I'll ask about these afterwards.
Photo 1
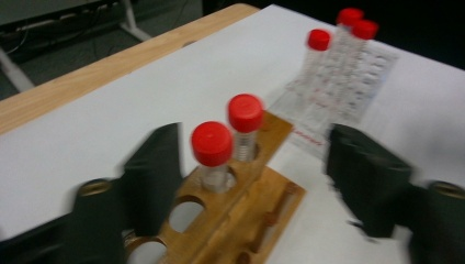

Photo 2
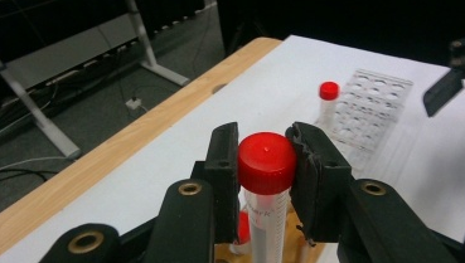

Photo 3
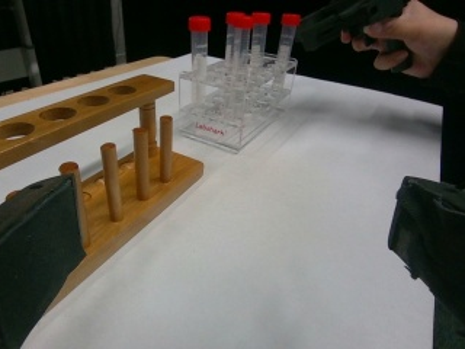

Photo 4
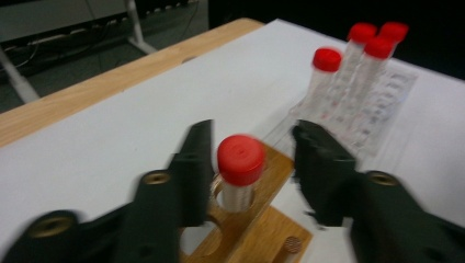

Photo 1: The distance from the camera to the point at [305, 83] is 24 cm.
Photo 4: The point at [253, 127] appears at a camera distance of 30 cm.
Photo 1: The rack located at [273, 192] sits 23 cm from the camera.
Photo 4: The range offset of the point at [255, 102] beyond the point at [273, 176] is 19 cm.
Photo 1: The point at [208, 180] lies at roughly 13 cm from the camera.
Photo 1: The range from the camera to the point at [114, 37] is 164 cm.
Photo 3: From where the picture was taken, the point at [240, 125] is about 33 cm away.
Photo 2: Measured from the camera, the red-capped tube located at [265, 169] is 8 cm away.
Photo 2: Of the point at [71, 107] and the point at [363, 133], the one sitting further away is the point at [71, 107].
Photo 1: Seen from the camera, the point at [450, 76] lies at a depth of 41 cm.
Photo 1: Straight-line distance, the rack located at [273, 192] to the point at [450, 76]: 41 cm.
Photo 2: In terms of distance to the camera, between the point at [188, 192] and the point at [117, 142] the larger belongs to the point at [117, 142].
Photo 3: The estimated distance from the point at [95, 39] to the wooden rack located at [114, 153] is 262 cm.
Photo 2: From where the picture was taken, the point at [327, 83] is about 30 cm away.
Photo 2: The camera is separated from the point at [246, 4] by 149 cm.
